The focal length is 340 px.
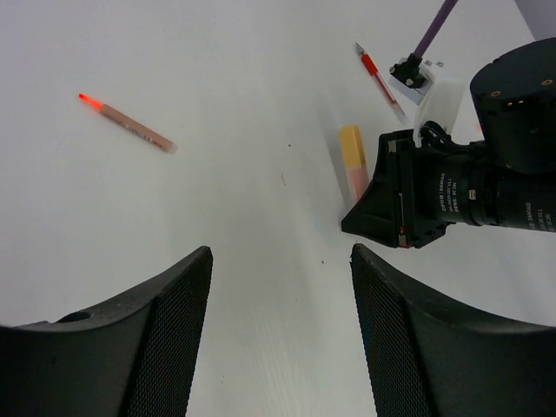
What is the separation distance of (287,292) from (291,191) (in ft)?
0.355

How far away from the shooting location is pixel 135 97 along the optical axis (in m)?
0.353

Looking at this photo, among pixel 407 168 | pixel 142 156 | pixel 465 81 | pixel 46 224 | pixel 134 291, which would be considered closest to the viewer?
pixel 134 291

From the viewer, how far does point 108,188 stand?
0.315 metres

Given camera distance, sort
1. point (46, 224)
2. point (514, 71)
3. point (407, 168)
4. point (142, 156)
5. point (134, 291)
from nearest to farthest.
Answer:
1. point (134, 291)
2. point (514, 71)
3. point (407, 168)
4. point (46, 224)
5. point (142, 156)

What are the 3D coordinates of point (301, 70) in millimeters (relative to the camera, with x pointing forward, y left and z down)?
(435, -23, -178)

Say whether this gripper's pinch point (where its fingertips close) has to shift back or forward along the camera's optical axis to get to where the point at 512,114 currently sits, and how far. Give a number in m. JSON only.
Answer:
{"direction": "forward", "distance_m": 0.034}

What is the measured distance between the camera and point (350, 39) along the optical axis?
19.07 inches

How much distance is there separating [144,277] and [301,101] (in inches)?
10.63

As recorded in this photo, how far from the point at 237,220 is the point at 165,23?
253mm

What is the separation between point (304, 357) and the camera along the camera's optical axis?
320mm

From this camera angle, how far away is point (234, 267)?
327 mm

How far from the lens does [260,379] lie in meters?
0.302

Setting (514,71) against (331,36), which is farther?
(331,36)

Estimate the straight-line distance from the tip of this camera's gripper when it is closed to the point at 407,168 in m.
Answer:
0.162

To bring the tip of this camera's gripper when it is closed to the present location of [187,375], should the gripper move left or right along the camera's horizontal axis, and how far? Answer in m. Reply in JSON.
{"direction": "left", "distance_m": 0.031}

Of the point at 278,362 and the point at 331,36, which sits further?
the point at 331,36

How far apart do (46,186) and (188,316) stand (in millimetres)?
264

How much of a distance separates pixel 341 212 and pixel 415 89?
0.513ft

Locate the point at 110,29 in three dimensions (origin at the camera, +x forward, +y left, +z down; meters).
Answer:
(0.371, 0.190, -0.198)

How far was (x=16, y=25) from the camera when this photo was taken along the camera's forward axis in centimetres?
34.0

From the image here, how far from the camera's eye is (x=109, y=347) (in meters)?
0.063

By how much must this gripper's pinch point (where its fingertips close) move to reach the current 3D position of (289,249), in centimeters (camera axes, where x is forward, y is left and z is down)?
(20.2, -0.9, 2.2)

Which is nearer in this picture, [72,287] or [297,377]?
[72,287]

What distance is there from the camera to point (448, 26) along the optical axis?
0.571 m

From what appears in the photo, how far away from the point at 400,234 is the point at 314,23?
340 mm

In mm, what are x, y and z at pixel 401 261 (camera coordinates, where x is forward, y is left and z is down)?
(388, -136, 58)
